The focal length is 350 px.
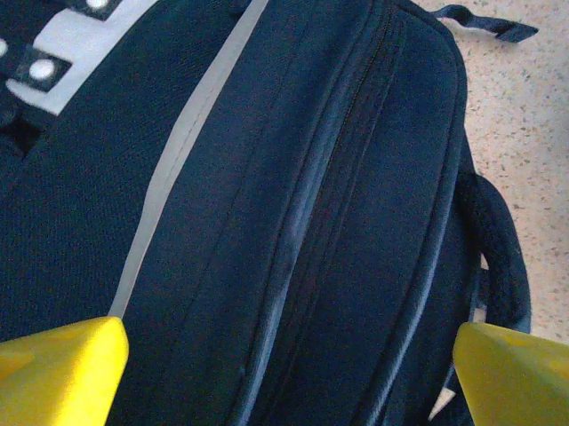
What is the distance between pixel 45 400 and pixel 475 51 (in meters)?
0.315

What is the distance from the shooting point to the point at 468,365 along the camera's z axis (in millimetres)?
86

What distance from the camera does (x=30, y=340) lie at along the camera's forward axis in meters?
0.075

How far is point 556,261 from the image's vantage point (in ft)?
0.728

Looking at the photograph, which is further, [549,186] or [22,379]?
[549,186]

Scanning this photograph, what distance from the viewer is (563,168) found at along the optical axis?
0.778 feet

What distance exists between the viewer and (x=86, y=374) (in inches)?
3.02

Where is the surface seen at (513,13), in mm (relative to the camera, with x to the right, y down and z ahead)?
(179, -156, 268)

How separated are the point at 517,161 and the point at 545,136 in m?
0.030

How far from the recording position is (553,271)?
221 millimetres

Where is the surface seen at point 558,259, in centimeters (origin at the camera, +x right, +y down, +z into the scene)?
(17.8, 3.1, 22.2)

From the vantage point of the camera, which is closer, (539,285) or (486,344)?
(486,344)

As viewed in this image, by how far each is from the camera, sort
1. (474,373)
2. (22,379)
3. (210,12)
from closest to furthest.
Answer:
(22,379) → (474,373) → (210,12)

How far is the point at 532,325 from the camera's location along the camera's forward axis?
213mm

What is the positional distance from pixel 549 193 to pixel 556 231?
2.6 cm

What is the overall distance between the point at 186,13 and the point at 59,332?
15.9cm

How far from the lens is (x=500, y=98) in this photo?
25.1 centimetres
